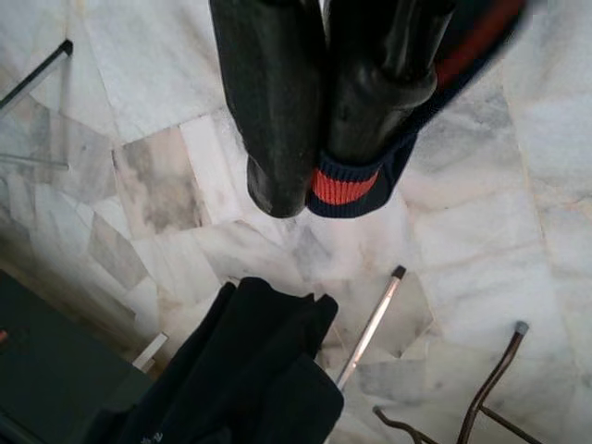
Who's closer to the camera, the spot at pixel (117, 151) or the spot at pixel (244, 30)? Tell me briefly.
=> The spot at pixel (244, 30) is nearer.
Who's closer to the camera, the spot at pixel (129, 215) or the spot at pixel (509, 384)? Tell me briefly.
=> The spot at pixel (509, 384) is nearer.
Who's closer to the camera, the spot at pixel (575, 203) or the spot at pixel (184, 279)? Tell me briefly.
=> The spot at pixel (575, 203) is nearer.
